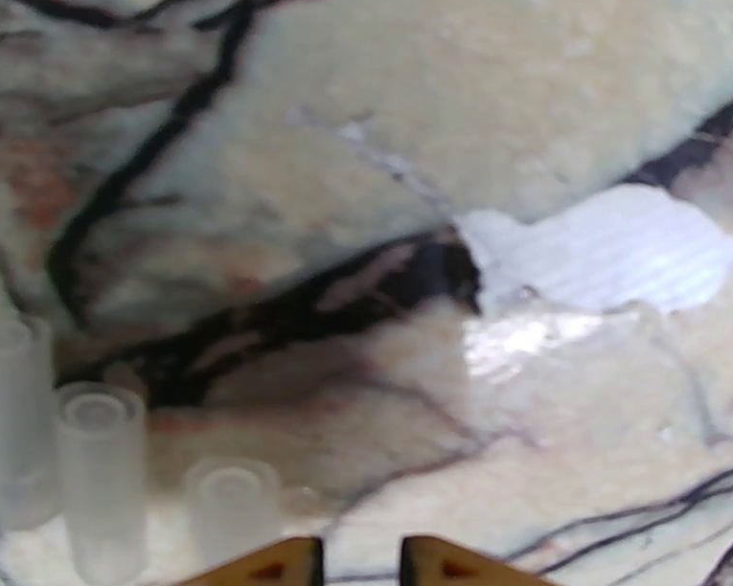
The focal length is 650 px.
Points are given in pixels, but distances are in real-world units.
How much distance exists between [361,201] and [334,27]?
2.4 cm

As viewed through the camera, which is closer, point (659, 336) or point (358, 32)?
point (358, 32)

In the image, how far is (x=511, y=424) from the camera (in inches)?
4.18

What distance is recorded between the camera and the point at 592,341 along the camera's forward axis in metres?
0.101

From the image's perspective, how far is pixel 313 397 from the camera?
0.101 m

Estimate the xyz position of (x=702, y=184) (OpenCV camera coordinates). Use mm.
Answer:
(55, -17, 92)

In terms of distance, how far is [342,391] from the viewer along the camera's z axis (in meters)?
0.100

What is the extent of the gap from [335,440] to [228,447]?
1.8 centimetres

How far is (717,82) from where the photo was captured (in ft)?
0.283

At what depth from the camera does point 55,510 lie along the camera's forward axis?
107 mm

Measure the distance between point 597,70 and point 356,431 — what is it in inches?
2.66

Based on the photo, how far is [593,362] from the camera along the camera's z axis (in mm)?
103

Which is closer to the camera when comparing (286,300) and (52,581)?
(286,300)

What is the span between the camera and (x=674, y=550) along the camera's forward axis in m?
0.126

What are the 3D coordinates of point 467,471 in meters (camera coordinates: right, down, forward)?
(0.018, 0.032, 0.109)

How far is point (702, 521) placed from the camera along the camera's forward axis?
4.85 inches

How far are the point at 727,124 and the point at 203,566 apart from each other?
0.405ft

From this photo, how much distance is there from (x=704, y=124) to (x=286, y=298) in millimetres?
71

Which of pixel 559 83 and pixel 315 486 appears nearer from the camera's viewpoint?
pixel 559 83

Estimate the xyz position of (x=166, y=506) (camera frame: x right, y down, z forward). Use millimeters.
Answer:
(-36, 39, 107)
